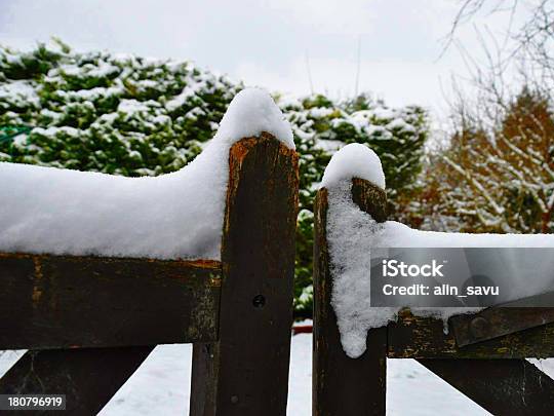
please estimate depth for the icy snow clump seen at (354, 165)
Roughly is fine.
Looking through the camera, the icy snow clump seen at (354, 165) is about 61 cm away.
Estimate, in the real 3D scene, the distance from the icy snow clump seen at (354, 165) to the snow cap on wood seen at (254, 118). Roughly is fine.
From the icy snow clump seen at (354, 165) to the snow cap on wood seen at (254, 118) it is 13 cm.
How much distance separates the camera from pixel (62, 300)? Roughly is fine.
Relative to the camera, pixel (62, 300) sits at a depth of 50 cm.
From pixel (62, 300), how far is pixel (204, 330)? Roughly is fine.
The 3D distance between pixel (62, 300) and pixel (204, 330) comes to 14 cm.
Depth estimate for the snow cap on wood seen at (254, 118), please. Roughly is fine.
In this image, the depth of the snow cap on wood seen at (254, 118) is roughly 57 cm.
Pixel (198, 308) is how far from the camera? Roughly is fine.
Pixel (198, 308) sits 54 cm from the camera.
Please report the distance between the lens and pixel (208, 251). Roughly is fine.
Relative to the camera, pixel (208, 251) sits at a depth of 55 cm.
